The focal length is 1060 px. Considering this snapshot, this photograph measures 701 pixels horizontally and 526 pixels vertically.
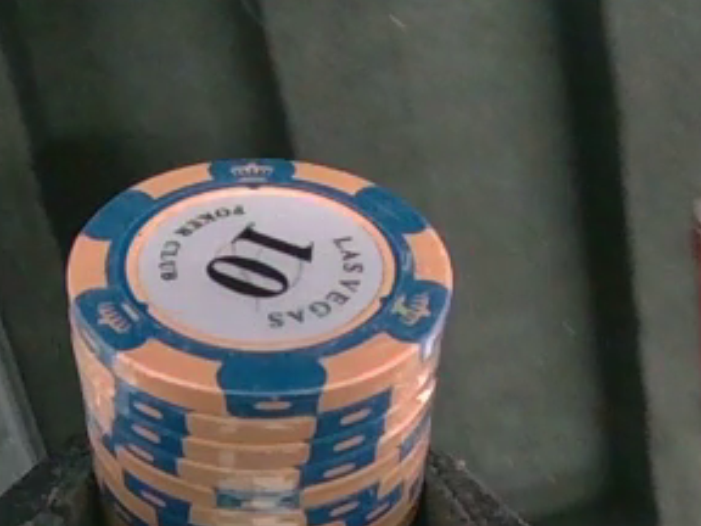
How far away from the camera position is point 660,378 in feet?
0.62

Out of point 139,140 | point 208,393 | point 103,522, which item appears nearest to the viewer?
point 208,393

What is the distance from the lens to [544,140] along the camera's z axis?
194mm

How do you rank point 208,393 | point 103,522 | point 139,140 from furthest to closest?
point 139,140 → point 103,522 → point 208,393

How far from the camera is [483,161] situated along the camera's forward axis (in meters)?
0.19

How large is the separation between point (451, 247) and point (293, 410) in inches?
4.14

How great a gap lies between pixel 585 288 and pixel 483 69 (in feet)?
0.15

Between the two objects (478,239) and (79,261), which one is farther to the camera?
(478,239)

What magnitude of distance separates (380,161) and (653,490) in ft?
0.26

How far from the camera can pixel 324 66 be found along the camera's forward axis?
183mm

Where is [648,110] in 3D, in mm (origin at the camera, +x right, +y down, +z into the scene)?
(47, -24, 173)

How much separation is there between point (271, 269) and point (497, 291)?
0.326 ft

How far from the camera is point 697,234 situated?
0.590ft

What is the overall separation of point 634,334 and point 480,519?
0.09 metres

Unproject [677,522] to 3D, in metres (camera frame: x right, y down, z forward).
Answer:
(0.061, 0.049, 0.198)

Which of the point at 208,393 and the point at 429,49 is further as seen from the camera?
the point at 429,49

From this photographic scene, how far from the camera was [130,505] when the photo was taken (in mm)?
110

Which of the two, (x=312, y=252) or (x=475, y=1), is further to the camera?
(x=475, y=1)

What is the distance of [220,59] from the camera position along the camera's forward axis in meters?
0.18

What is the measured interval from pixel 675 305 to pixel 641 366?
0.01m

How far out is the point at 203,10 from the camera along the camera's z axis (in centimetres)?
17.6

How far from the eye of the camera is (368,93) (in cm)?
18.6

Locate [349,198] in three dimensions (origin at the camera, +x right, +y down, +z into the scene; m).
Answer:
(0.000, -0.007, 0.120)
